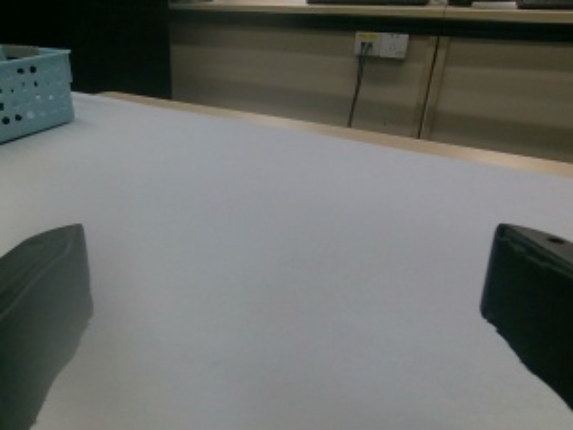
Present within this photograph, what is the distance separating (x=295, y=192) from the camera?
0.351 metres

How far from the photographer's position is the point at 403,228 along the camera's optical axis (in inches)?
12.07

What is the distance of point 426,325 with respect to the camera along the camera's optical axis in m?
0.222

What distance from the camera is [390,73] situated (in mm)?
1481

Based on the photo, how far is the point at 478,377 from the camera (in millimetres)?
196

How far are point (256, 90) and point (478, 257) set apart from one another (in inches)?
59.48

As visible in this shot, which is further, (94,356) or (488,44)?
(488,44)

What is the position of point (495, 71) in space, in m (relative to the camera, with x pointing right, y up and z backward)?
(0.664, 0.458, -1.381)

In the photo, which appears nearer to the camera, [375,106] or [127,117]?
[127,117]

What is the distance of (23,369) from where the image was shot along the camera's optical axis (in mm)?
64

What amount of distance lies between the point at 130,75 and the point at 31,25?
360 millimetres

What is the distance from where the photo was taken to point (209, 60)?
1.685 metres

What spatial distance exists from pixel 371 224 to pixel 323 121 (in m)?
1.385

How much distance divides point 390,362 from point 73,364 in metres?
0.150

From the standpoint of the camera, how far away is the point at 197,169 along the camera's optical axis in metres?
0.383

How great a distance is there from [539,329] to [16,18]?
1.647 m

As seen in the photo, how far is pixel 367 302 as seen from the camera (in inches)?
9.27

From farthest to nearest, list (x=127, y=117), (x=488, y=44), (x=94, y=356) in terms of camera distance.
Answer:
(x=488, y=44) > (x=127, y=117) > (x=94, y=356)

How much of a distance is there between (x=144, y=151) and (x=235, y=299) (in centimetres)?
24.6

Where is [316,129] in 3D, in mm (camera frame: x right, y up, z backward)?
(39, 116, -565)

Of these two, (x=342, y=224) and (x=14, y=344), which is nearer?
(x=14, y=344)

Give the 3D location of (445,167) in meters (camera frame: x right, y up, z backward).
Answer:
(0.149, 0.045, -0.407)

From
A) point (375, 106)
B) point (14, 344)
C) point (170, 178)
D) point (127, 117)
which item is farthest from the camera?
point (375, 106)
